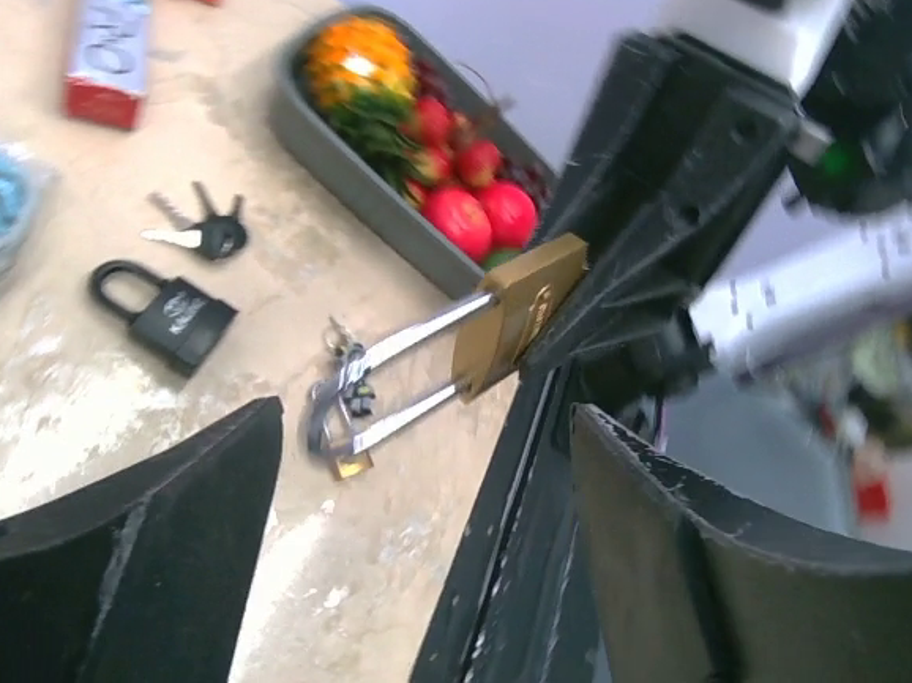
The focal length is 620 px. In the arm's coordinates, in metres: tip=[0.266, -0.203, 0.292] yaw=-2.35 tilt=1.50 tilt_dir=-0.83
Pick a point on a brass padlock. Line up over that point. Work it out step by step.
Brass padlock: pixel (500, 319)
Where the gripper would land: (146, 609)
Gap right in the picture ≈ 0.038 m
Gap up in the picture ≈ 0.051 m
Picture right, in the arm's axes = (cos(yaw), sin(yaw)) = (cos(-2.35), sin(-2.35)) = (-0.703, -0.711)
Picture up, in the arm's axes = (-sin(yaw), cos(yaw)) = (0.711, -0.703)
Move = gap right × picture right + gap up × picture up = 0.038 × (-0.703, -0.711) + 0.051 × (0.711, -0.703) = (0.010, -0.063) m
Target = tip + move = (0.266, -0.203) + (0.010, -0.063) = (0.276, -0.266) m
Distance to move = √(0.010² + (-0.063)²) = 0.064 m
Lined up already (within 0.02 m)? 0.064 ≥ 0.02, so no
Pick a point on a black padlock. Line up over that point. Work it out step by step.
Black padlock: pixel (185, 320)
Where the gripper would land: (146, 609)
Gap right in the picture ≈ -0.029 m (measured parallel to the ground, though from here the point appears right of the landing spot)
Gap up in the picture ≈ 0.166 m
Picture right, in the arm's axes = (cos(yaw), sin(yaw)) = (cos(-2.35), sin(-2.35)) = (-0.703, -0.711)
Picture up, in the arm's axes = (-sin(yaw), cos(yaw)) = (0.711, -0.703)
Move = gap right × picture right + gap up × picture up = -0.029 × (-0.703, -0.711) + 0.166 × (0.711, -0.703) = (0.138, -0.096) m
Target = tip + move = (0.266, -0.203) + (0.138, -0.096) = (0.404, -0.299) m
Distance to move = √(0.138² + (-0.096)²) = 0.168 m
Lined up already (within 0.02 m)? 0.168 ≥ 0.02, so no
